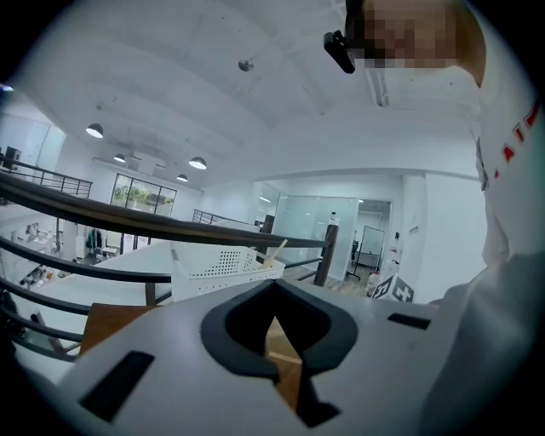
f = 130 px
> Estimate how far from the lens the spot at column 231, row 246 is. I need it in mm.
590
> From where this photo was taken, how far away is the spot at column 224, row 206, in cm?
457.4
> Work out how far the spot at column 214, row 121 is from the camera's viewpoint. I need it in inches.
117.4
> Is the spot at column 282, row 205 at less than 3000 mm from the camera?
No.
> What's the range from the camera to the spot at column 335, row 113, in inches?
77.6
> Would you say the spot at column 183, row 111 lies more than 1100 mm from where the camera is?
Yes.
